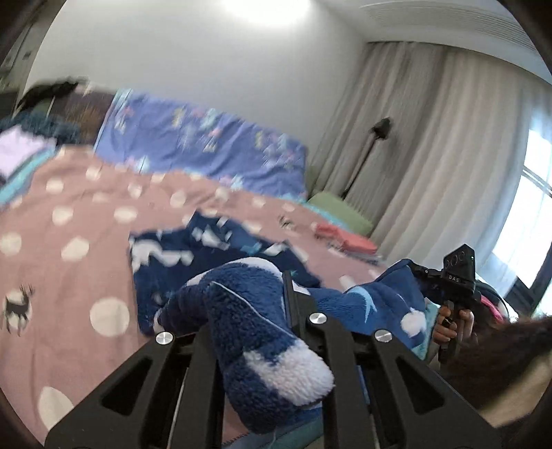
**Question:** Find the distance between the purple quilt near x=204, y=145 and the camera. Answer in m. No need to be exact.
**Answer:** 1.21 meters

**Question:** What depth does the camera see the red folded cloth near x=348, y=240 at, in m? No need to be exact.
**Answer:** 0.82 meters

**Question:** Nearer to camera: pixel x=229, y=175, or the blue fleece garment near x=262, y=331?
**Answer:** The blue fleece garment near x=262, y=331

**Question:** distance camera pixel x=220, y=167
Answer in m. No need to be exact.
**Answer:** 1.28 meters

